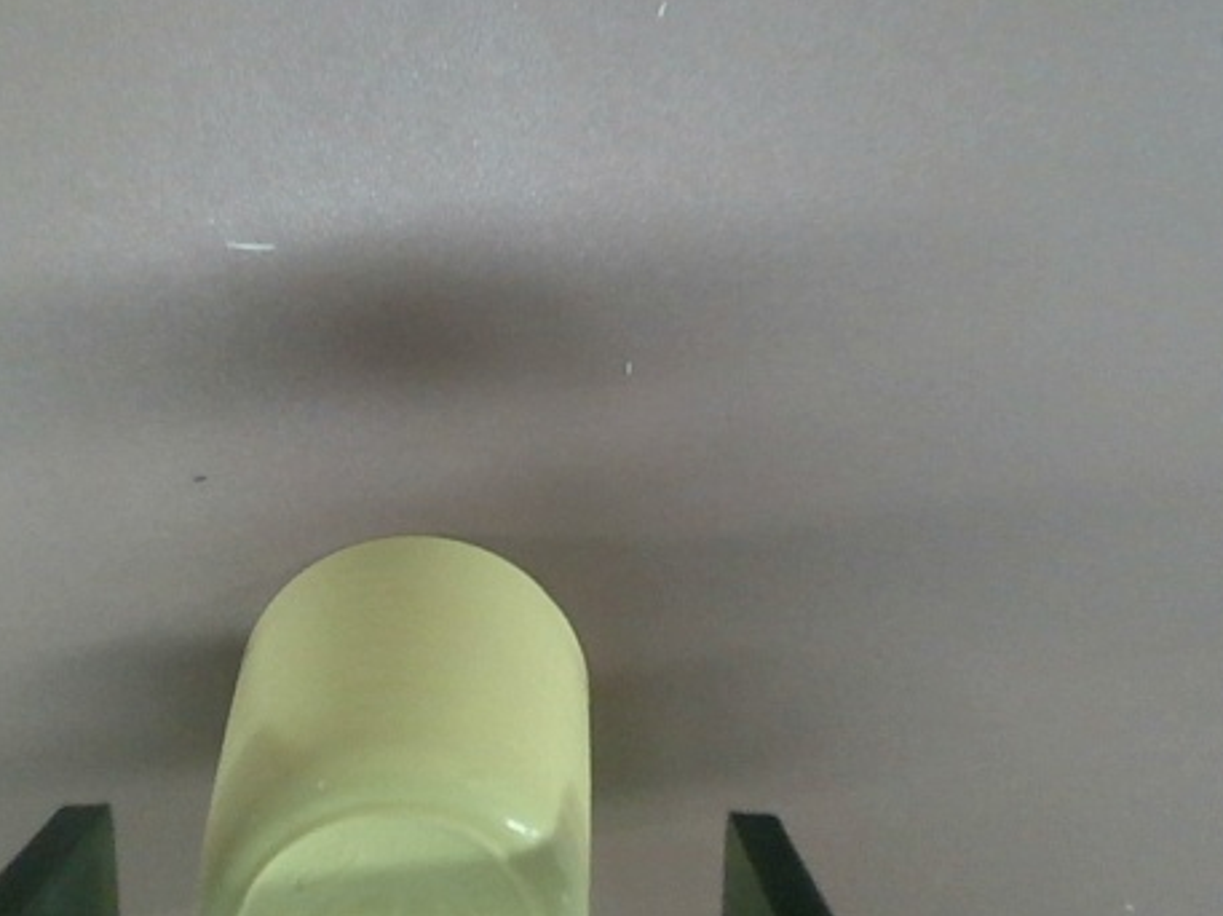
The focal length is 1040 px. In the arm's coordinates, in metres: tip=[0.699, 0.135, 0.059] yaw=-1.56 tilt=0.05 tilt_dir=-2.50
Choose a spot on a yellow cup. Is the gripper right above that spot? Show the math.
Yellow cup: at (413, 804)
Spot straight below the gripper: (431, 836)
Gap right in the image: about -0.001 m
Gap up in the image: about 0.017 m
Image right, in the arm's axes = (cos(yaw), sin(yaw)) = (cos(-1.56), sin(-1.56)) = (0.011, -1.000)
Image up, in the arm's axes = (-sin(yaw), cos(yaw)) = (1.000, 0.011)
Move = gap right * image right + gap up * image up = -0.001 * (0.011, -1.000) + 0.017 * (1.000, 0.011) = (0.017, 0.001) m
Target = tip + move = (0.699, 0.135) + (0.017, 0.001) = (0.716, 0.136) m
Distance to move = sqrt(0.017^2 + 0.001^2) = 0.017 m
Lined up (within 0.02 m)? 0.017 < 0.02, so yes
